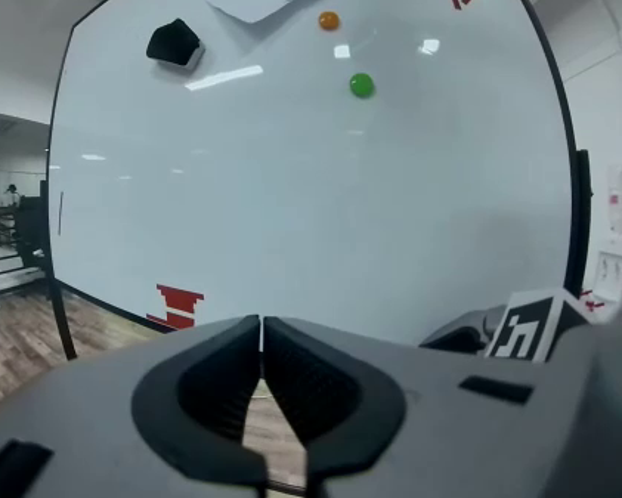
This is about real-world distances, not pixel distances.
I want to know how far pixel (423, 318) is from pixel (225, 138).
Looks like 38.6 centimeters.
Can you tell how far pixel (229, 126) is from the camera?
Pixel (229, 126) sits about 28.3 centimeters away.
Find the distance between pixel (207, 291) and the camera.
Maybe 34.6 centimeters.
